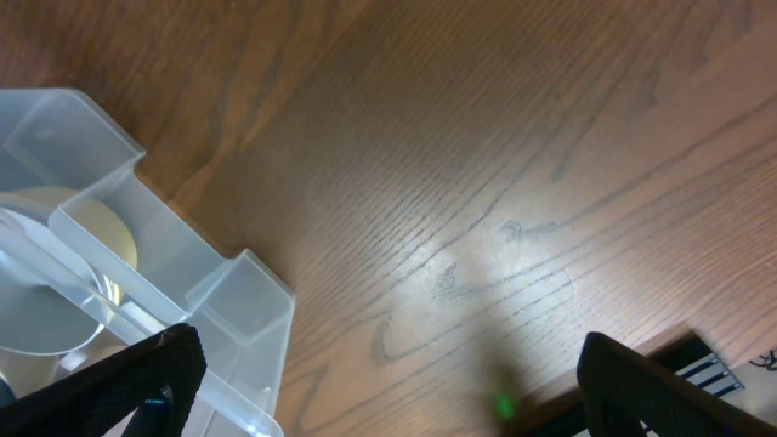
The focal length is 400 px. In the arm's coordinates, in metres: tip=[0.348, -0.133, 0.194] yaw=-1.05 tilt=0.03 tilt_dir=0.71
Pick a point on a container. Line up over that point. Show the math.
Container: at (71, 187)
Where the gripper would land: (388, 154)
Error right in the image ≈ -0.244 m
Error up in the image ≈ -0.027 m
Image right, in the arm's axes = (cos(yaw), sin(yaw)) = (cos(-1.05), sin(-1.05)) = (0.498, -0.867)
Image up, in the arm's axes = (-sin(yaw), cos(yaw)) = (0.867, 0.498)
Move = error right × image right + error up × image up = -0.244 × (0.498, -0.867) + (-0.027) × (0.867, 0.498) = (-0.145, 0.198) m
New position = tip + move = (0.348, -0.133) + (-0.145, 0.198) = (0.203, 0.065) m
Length of the move = √((-0.145)² + 0.198²) = 0.245 m
Lined up before moving (within 0.02 m)? 0.245 ≥ 0.02, so no
